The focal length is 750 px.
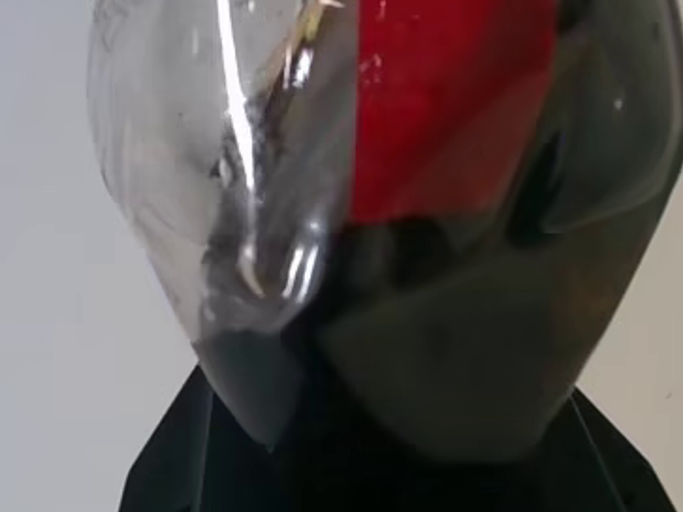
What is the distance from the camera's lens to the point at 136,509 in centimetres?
6.7

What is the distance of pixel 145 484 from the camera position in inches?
2.71

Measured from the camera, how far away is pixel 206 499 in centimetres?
6.7

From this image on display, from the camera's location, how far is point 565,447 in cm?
7.5
